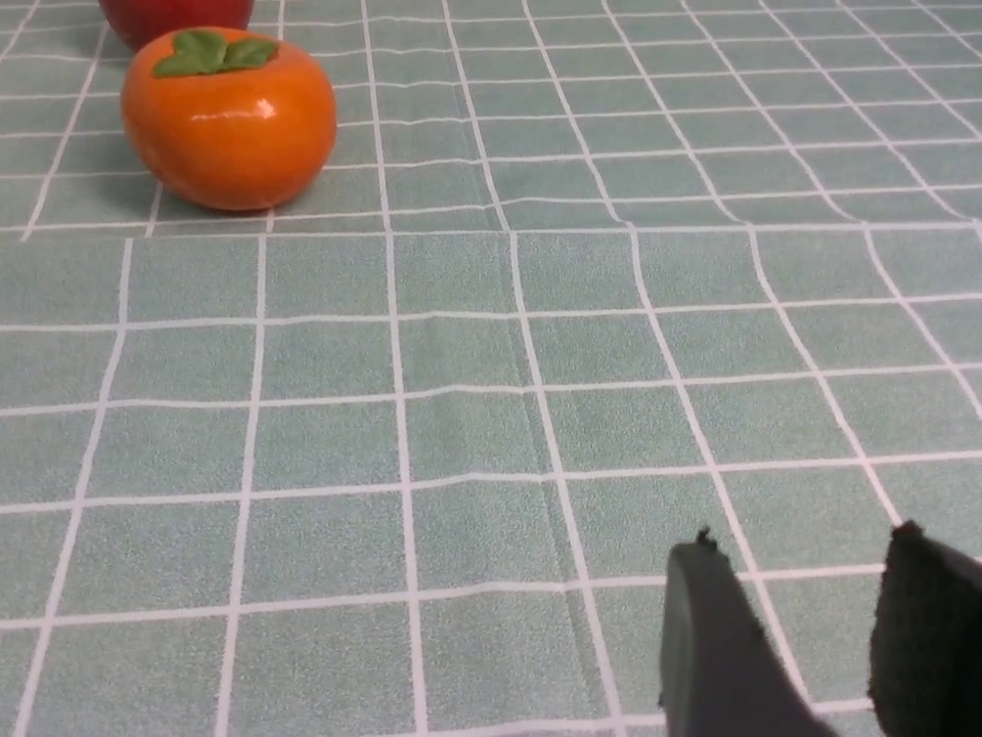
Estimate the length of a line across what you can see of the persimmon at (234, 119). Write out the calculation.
Real size ≈ 8.2 cm
Opposite edges: (129, 68), (324, 164)
Apparent size = √((324 - 129)² + (164 - 68)²) = 217 px
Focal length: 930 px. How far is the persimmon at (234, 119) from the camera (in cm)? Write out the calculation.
Distance = focal length · real size / apparent size = 930 · 8.2 / 217 = 35.1 cm
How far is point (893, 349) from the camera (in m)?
0.32
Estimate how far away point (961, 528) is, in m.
0.27
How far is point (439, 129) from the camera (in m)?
0.44
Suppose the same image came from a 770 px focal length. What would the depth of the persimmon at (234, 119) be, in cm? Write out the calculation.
Distance = focal length · real size / apparent size = 770 · 8.2 / 217 = 29.1 cm
